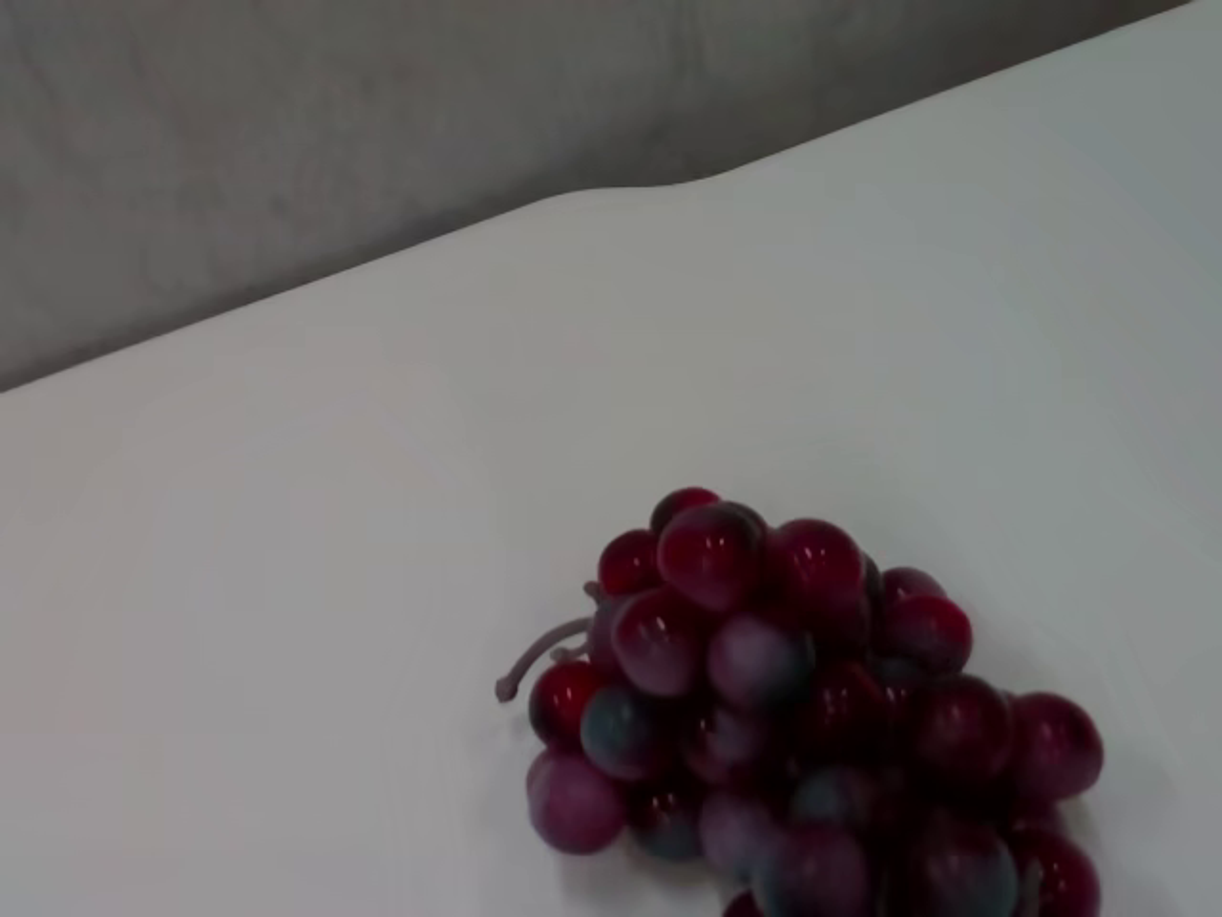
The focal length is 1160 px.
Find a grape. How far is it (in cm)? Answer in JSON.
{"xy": [575, 801], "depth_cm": 19.3}
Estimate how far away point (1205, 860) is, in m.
0.186
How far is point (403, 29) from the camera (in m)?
0.339
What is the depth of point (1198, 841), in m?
0.188
